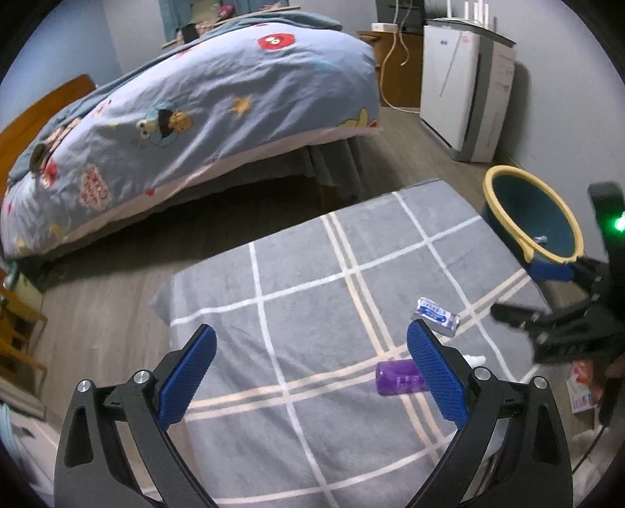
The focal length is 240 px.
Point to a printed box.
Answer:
(584, 385)

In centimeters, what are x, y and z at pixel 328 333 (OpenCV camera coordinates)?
(1.8, 8.6, 26.7)

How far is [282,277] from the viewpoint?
0.32 m

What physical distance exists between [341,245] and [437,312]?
159mm

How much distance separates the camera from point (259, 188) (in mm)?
805

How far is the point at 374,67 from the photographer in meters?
0.36

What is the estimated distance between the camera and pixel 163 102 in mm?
383

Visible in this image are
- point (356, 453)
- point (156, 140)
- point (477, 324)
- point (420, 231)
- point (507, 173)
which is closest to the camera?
point (356, 453)

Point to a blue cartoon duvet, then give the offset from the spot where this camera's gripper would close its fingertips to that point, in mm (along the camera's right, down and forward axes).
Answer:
[195,106], offset (-252, -364, 268)

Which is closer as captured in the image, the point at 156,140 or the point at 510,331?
the point at 510,331

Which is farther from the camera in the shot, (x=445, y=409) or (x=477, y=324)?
(x=477, y=324)

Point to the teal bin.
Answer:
(531,213)

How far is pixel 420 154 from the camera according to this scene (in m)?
0.86

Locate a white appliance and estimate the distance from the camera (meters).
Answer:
(465, 90), 0.577 meters

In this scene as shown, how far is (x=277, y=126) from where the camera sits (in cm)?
41.4

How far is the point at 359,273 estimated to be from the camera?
309 millimetres

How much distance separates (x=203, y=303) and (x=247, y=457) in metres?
0.21

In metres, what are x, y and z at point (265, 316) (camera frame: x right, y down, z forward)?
(-0.059, 0.071, 0.286)

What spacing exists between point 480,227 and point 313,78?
1.284 feet

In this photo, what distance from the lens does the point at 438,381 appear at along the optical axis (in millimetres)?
75

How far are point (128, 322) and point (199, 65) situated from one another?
714 millimetres
